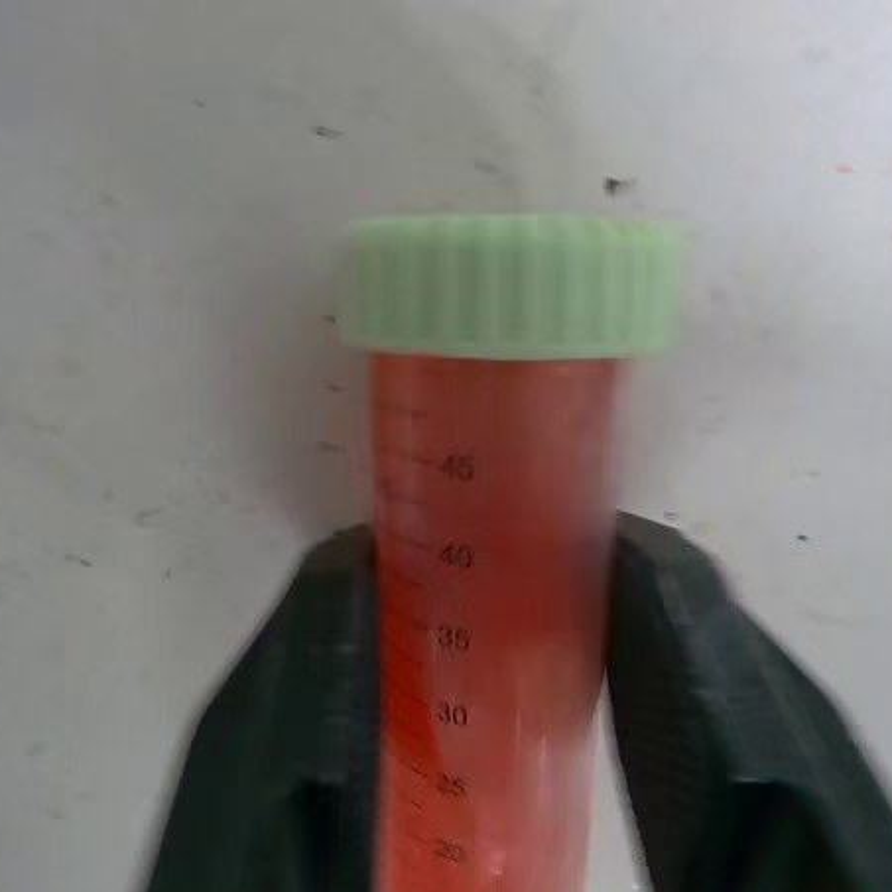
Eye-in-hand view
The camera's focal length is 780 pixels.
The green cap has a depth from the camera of 3 in.
